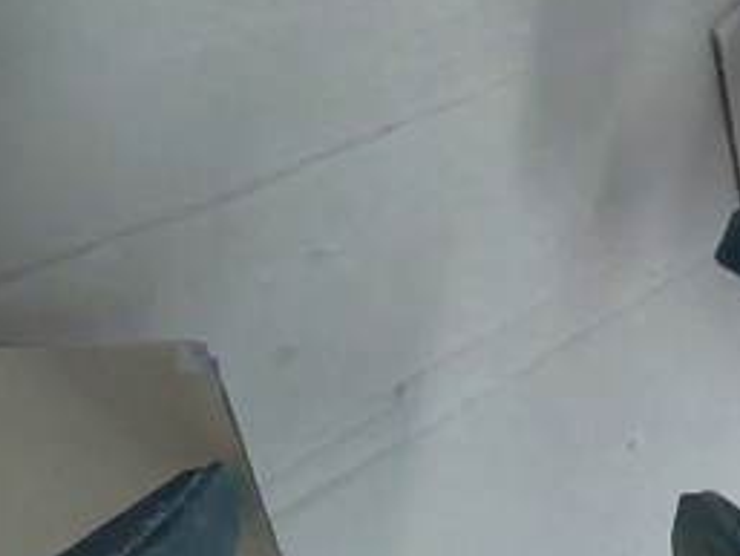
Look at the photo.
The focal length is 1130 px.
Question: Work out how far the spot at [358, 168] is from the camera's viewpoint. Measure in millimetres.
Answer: roughly 217 millimetres

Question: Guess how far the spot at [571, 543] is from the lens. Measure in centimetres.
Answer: roughly 26.0 centimetres

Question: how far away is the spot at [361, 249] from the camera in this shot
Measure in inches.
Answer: roughly 8.6 inches

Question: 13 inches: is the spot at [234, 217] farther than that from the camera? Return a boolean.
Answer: false

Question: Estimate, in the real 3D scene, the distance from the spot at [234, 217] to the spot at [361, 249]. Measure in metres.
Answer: roughly 0.028 metres

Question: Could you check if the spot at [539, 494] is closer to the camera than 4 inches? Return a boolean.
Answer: false

